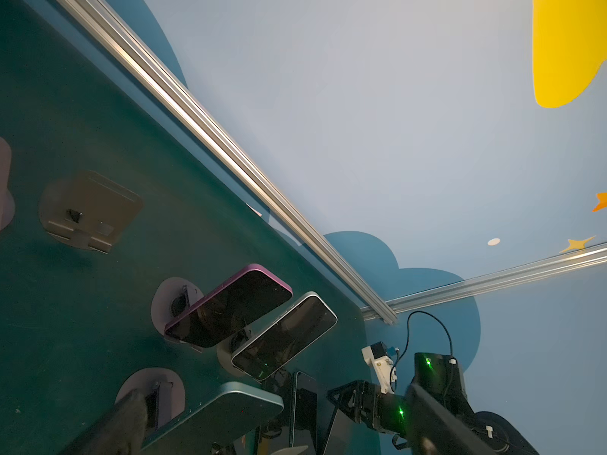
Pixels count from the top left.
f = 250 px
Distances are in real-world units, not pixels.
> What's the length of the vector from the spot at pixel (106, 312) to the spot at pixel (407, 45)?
Estimated: 0.482 metres.
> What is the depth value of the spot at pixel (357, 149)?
Depth: 0.483 metres.
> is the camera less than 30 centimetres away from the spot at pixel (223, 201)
no
